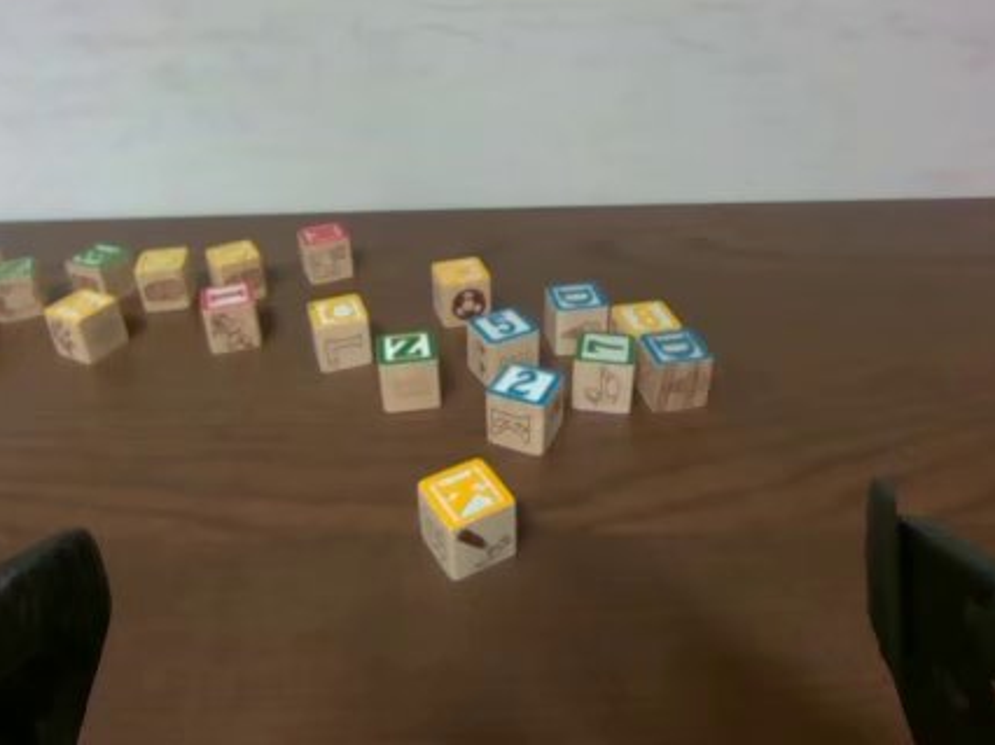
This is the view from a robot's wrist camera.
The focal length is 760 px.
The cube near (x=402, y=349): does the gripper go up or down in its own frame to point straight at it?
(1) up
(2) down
2
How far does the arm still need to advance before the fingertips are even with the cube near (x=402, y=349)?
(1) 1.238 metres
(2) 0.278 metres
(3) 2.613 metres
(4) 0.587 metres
2
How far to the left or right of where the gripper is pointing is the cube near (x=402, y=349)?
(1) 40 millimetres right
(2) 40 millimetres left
2
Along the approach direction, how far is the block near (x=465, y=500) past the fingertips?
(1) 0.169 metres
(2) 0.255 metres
1
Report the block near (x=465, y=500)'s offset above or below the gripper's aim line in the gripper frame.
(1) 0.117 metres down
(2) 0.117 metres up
1
